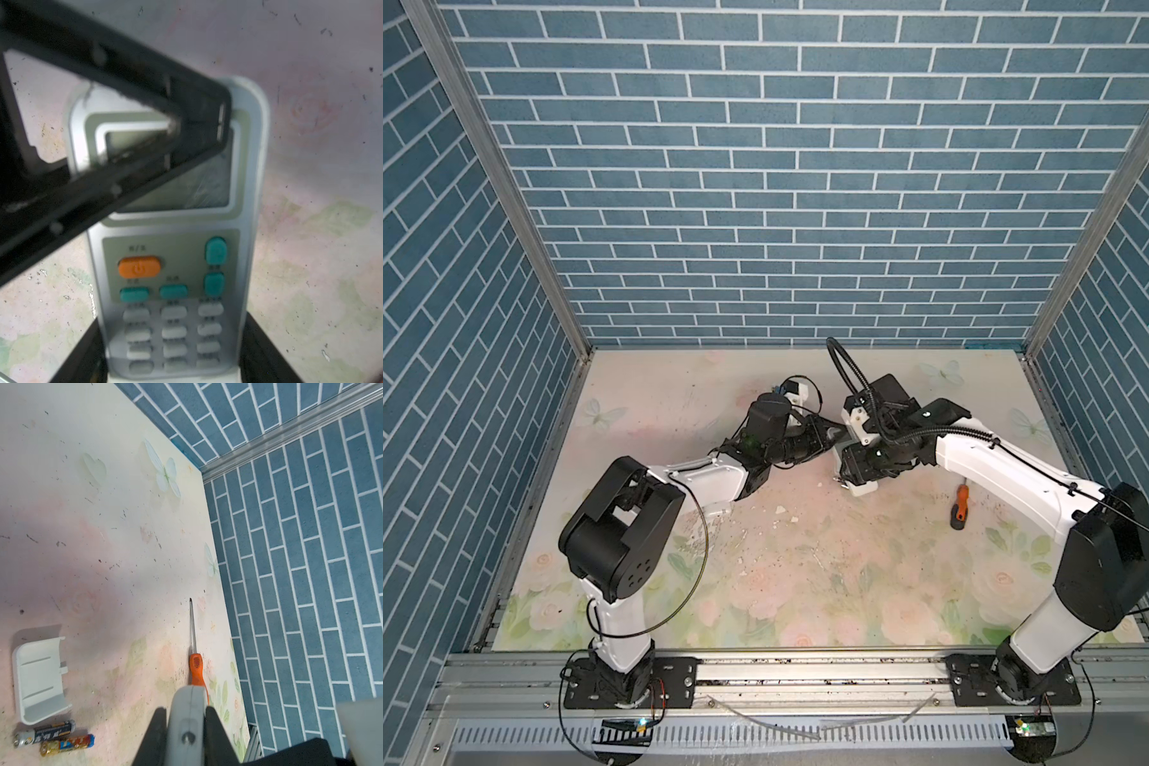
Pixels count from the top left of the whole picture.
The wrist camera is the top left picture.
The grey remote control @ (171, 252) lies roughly 4.1 centimeters from the fingertips.
